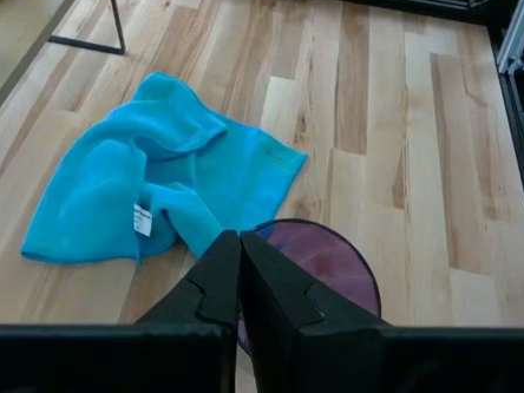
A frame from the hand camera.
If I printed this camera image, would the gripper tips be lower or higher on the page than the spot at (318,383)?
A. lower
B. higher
B
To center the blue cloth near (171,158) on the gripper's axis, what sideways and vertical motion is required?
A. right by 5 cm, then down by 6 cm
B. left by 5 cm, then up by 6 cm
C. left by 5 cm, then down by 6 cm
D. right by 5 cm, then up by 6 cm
C
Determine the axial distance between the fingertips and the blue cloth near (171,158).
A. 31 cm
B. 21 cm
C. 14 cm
A
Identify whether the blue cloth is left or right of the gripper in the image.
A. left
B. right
A
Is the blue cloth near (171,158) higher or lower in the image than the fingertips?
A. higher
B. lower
A
